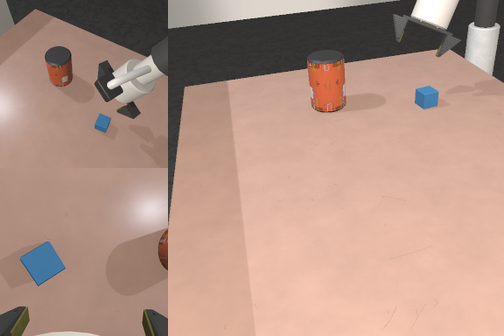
Estimate the extra distance from the camera to the surface at (141, 212) compared with the cube at (42, 263). In centimetres, please.
=> 6.6
What's the depth to the surface at (150, 262) in centimetres?
=> 26.6
Identify the one closer to the camera: the surface at (64, 191) or the surface at (119, 322).
=> surface at (64, 191)
camera-to-surface at (141, 249) minus camera-to-surface at (35, 321) in centimetres?
=> 3.4
How far is the surface at (53, 192) from me, looking through this camera in centimetres?
=> 22.0
